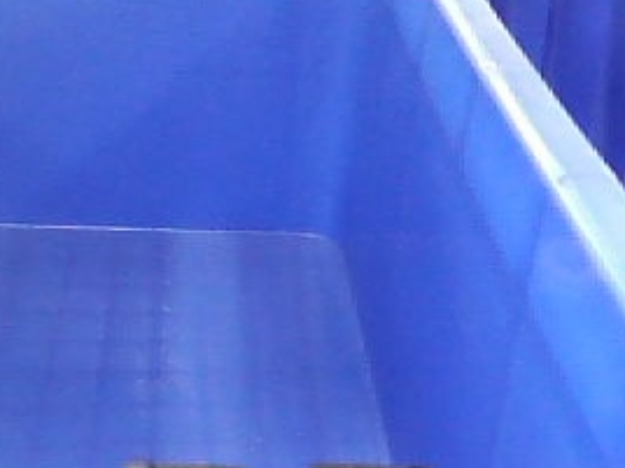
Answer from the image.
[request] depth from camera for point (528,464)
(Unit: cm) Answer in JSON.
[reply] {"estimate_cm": 25.7}
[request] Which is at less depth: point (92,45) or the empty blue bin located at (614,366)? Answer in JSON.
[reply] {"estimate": "empty blue bin located at (614,366)"}
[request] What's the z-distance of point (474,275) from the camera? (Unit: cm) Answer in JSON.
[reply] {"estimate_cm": 29.5}
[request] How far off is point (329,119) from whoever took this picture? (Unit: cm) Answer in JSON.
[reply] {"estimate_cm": 50.2}
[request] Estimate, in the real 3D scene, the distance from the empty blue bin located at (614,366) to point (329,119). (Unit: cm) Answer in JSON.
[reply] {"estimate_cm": 30.6}
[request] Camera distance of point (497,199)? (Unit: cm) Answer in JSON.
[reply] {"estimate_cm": 28.0}
